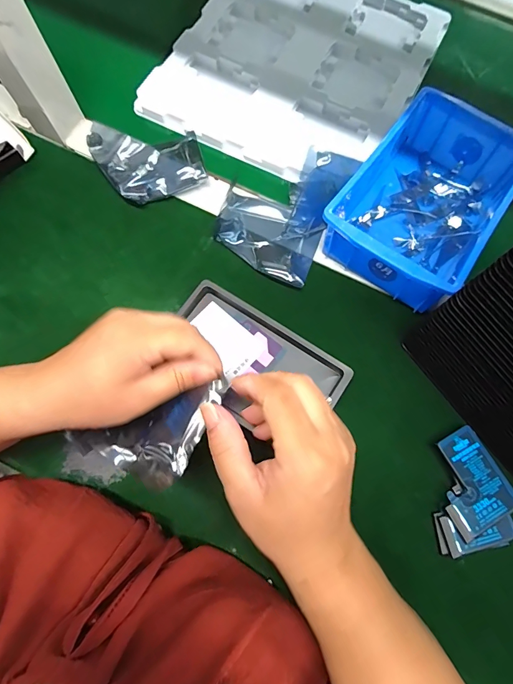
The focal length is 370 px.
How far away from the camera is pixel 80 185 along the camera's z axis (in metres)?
0.420

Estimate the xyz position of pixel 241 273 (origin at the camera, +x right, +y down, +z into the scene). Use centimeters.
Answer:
(-1.3, -6.9, 38.1)

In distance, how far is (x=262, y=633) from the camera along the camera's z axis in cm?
22.2

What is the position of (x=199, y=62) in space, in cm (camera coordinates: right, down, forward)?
(-6.4, -32.8, 45.4)

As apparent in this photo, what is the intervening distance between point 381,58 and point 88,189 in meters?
0.384

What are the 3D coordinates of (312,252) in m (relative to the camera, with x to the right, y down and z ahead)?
(0.060, -0.092, 0.381)

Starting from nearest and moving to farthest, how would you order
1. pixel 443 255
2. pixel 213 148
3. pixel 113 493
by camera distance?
pixel 113 493, pixel 443 255, pixel 213 148

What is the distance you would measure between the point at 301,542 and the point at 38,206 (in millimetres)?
425

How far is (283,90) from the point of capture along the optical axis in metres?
0.444

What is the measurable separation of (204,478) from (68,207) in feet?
1.036

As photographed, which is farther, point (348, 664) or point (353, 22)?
point (353, 22)

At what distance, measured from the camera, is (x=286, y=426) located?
18.9 cm

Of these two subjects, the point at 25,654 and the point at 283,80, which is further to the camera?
the point at 283,80

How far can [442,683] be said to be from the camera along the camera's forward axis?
210 millimetres

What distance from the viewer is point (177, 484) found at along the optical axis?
309mm

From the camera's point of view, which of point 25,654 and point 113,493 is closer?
point 25,654

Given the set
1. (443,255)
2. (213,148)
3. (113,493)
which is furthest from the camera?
(213,148)

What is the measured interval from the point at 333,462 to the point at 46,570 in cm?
16.8

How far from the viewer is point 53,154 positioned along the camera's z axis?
1.390ft

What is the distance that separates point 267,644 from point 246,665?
1.8cm

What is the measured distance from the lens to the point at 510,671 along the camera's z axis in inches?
10.18

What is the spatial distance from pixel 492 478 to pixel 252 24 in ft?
1.917

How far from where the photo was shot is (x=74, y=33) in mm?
505
